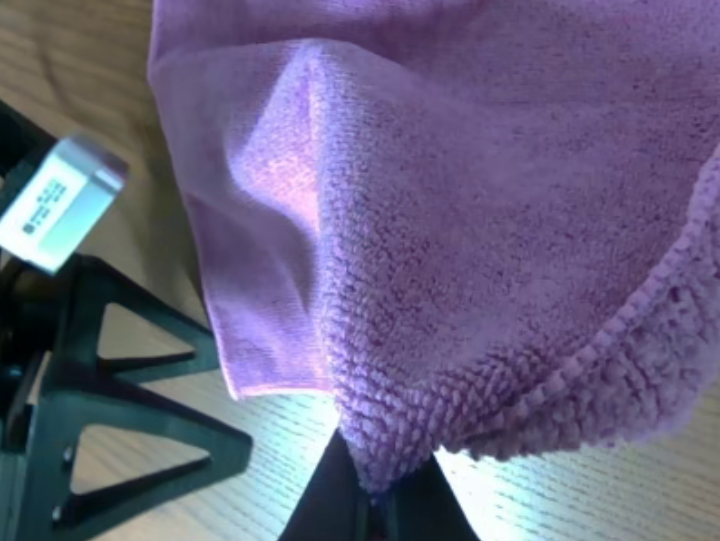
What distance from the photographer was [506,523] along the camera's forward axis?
24.1cm

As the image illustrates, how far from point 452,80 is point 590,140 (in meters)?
0.056

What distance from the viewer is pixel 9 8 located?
13.67 inches

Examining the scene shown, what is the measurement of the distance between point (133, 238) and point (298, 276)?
0.116 metres

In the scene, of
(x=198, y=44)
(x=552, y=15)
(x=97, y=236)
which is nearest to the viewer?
(x=552, y=15)

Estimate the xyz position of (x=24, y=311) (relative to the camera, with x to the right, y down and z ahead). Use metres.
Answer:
(-0.127, 0.015, 0.224)

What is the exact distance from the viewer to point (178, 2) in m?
0.262

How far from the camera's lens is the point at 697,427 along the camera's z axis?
0.203 m

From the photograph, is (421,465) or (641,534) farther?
(641,534)

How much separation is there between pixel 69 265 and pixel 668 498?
254 millimetres

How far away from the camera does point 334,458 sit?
8.0 cm

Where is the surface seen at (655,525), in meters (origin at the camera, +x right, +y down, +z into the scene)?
(0.107, 0.092, 0.214)

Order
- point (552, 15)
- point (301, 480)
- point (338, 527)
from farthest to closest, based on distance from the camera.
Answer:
point (301, 480) → point (552, 15) → point (338, 527)

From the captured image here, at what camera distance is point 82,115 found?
32.8cm

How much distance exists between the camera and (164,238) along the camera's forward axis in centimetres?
31.1

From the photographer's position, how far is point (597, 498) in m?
0.222

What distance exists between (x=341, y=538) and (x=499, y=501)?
20.1cm

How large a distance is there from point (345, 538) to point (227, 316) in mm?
225

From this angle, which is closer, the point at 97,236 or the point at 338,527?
the point at 338,527

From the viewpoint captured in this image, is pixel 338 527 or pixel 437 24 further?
pixel 437 24

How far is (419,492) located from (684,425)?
0.174 m

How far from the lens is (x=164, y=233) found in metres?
0.311

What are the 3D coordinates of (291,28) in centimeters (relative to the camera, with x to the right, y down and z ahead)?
(-2.9, -10.3, 24.7)
